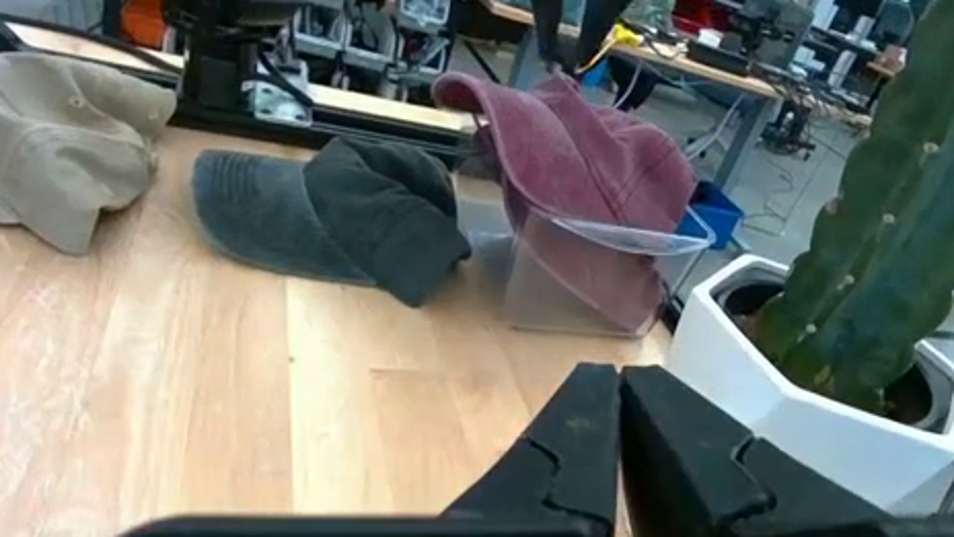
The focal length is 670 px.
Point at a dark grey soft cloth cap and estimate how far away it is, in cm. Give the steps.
Pixel: (340, 219)
Opposite edges: (195, 172), (464, 239)
Apparent size = √((464 - 195)² + (239 - 172)²) = 277 px
True size ≈ 18.8 cm
Distance = focal length · true size / apparent size = 670 · 18.8 / 277 = 45.5 cm
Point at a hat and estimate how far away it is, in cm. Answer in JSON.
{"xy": [25, 136], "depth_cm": 38.2}
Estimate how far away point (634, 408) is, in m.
0.088
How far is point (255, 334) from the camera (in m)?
0.385
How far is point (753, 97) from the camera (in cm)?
296.5
